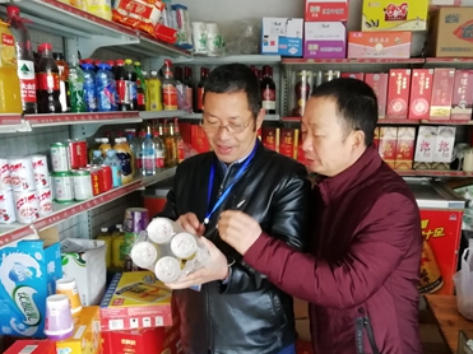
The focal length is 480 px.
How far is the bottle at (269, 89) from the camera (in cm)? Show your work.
Edges: (266, 65), (271, 114)
Actual size ≈ 32.6 cm
Size in the image = √((271 - 266)² + (114 - 65)²) = 49 px
Depth = focal length · actual size / size in the image = 480 · 32.6 / 49 = 319.3 cm
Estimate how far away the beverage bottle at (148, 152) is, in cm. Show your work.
Edges: (148, 127), (150, 175)
Actual size ≈ 25.4 cm
Size in the image = √((150 - 148)² + (175 - 127)²) = 48 px
Depth = focal length · actual size / size in the image = 480 · 25.4 / 48 = 254.0 cm
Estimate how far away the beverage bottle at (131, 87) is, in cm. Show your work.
Edges: (129, 58), (132, 110)
Actual size ≈ 25.4 cm
Size in the image = √((132 - 129)² + (110 - 58)²) = 52 px
Depth = focal length · actual size / size in the image = 480 · 25.4 / 52 = 234.5 cm
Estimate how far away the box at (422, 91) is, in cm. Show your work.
Edges: (423, 68), (418, 119)
Actual size ≈ 31.4 cm
Size in the image = √((423 - 418)² + (119 - 68)²) = 51 px
Depth = focal length · actual size / size in the image = 480 · 31.4 / 51 = 295.5 cm
